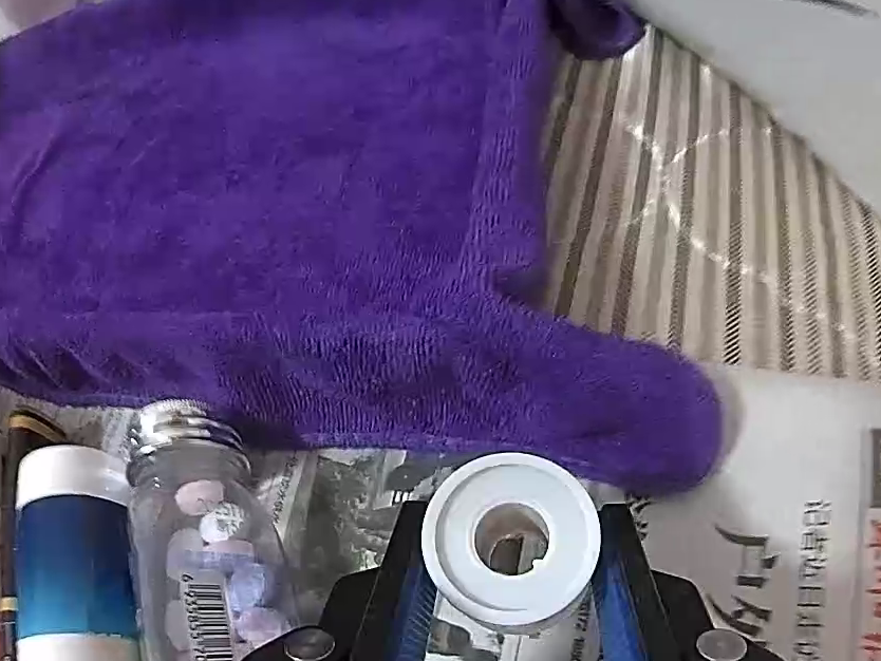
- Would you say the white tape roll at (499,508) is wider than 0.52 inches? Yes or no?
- yes
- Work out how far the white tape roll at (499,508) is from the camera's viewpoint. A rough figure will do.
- 4 inches
